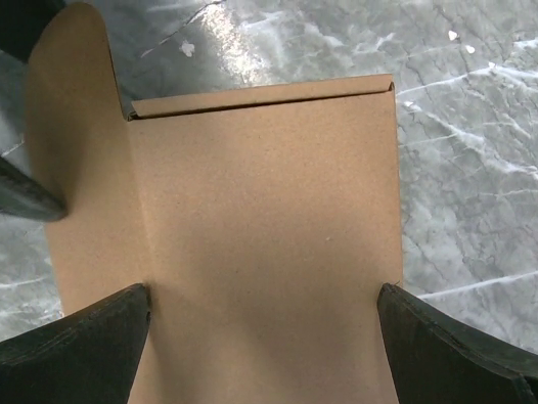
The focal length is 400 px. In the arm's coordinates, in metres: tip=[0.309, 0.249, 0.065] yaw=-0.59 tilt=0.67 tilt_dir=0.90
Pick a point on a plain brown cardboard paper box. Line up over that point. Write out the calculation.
Plain brown cardboard paper box: at (244, 202)
Where the gripper would land: (262, 293)
Gap right in the picture ≈ -0.006 m
Gap up in the picture ≈ 0.034 m
Picture right, in the arm's axes = (cos(yaw), sin(yaw)) = (cos(-0.59), sin(-0.59)) = (0.831, -0.556)
Picture up, in the arm's axes = (-sin(yaw), cos(yaw)) = (0.556, 0.831)
Move = gap right · picture right + gap up · picture up = -0.006 · (0.831, -0.556) + 0.034 · (0.556, 0.831) = (0.014, 0.032) m
New position = tip + move = (0.309, 0.249) + (0.014, 0.032) = (0.323, 0.281) m
Distance to move = √(0.014² + 0.032²) = 0.035 m
Lined up to begin with (within 0.02 m)? 0.035 ≥ 0.02, so no
